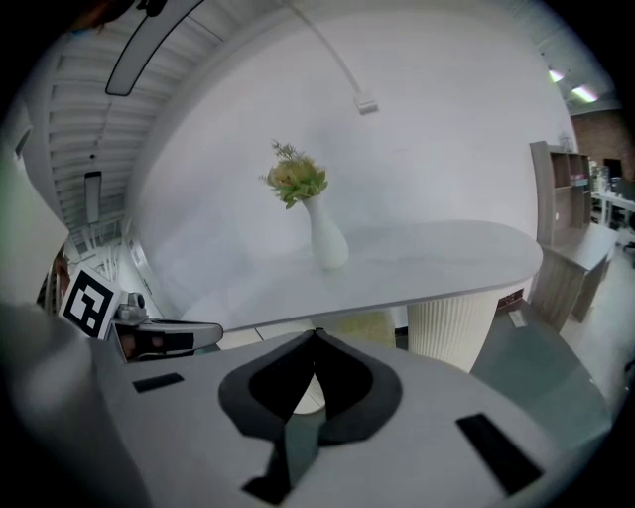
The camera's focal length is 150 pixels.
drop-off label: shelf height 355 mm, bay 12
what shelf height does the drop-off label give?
355 mm
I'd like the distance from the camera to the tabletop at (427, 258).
9.7 inches
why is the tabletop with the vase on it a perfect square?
it isn't square, that tabletop has a rounded end.
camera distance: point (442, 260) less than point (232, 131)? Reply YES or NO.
YES
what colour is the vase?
the vase is white.
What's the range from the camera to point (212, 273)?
42.1 inches
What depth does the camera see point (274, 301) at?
12.5 inches
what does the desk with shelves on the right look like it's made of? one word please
wood
